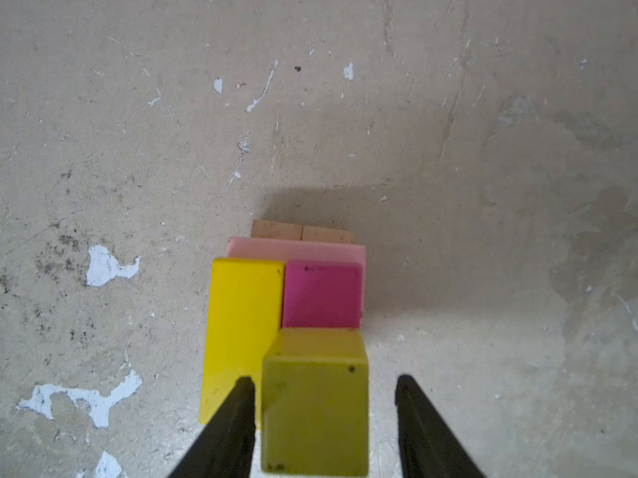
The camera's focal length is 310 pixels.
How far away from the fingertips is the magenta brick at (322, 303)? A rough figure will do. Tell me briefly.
The separation between the fingertips and the magenta brick at (322, 303) measures 3 cm.
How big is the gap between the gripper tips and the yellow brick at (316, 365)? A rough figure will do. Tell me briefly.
The distance from the fingertips to the yellow brick at (316, 365) is 2 cm.
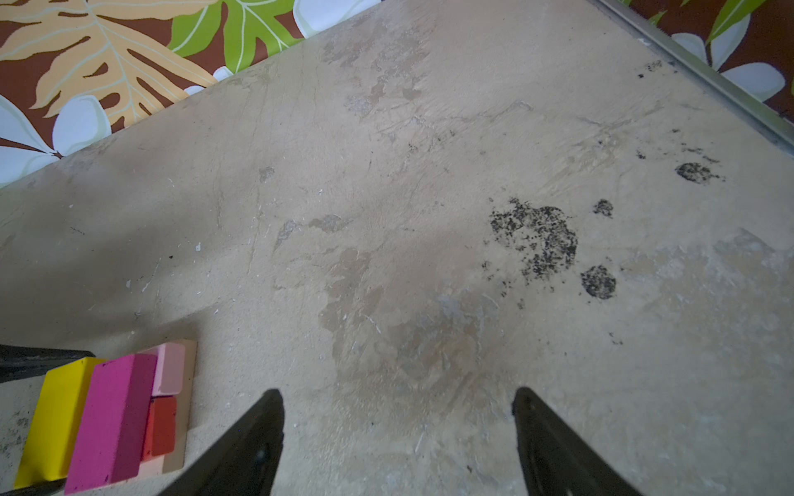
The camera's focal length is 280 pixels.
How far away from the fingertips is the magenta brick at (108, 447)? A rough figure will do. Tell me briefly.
The separation between the fingertips and the magenta brick at (108, 447) measures 17 cm.
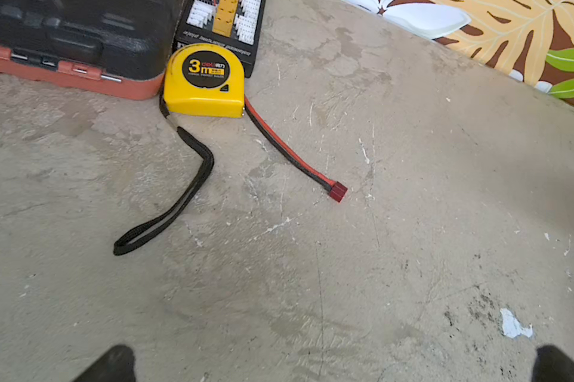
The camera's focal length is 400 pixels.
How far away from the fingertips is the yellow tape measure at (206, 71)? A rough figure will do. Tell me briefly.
The separation between the fingertips and the yellow tape measure at (206, 71) measures 25 cm.
